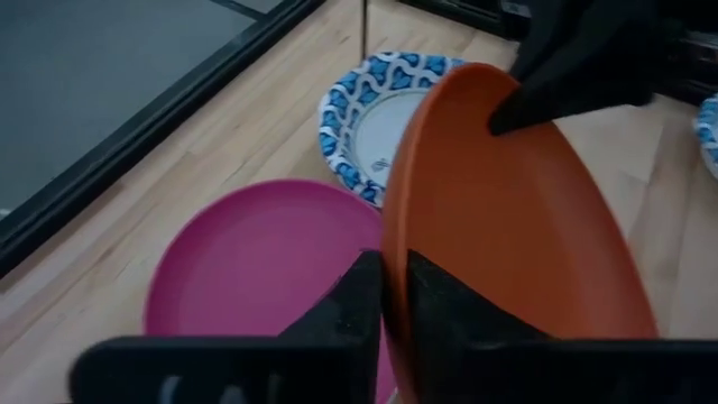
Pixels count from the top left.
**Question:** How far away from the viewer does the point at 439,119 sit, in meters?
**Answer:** It's roughly 0.166 meters from the lens.

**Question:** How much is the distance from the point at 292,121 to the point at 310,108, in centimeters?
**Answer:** I'd say 3.2 centimeters.

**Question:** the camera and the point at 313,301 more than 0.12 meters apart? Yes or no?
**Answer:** yes

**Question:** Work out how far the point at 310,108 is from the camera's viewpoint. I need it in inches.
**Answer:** Somewhere near 18.9 inches.

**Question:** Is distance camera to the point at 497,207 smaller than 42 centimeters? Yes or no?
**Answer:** yes

